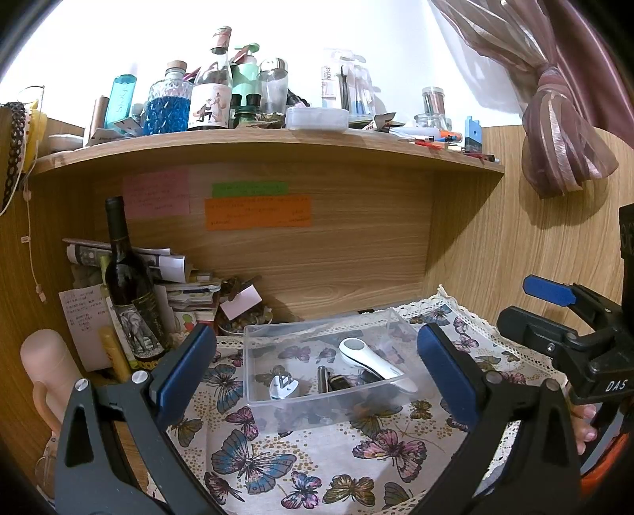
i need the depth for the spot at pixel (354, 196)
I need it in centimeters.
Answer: 50.2 cm, roughly.
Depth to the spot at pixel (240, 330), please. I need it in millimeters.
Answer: Looks like 404 mm.
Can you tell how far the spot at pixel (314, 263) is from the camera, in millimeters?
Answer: 519 mm from the camera.
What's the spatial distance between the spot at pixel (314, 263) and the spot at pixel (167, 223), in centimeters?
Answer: 31.6 cm
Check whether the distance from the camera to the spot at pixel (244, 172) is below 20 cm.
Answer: no
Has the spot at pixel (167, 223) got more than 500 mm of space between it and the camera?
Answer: no
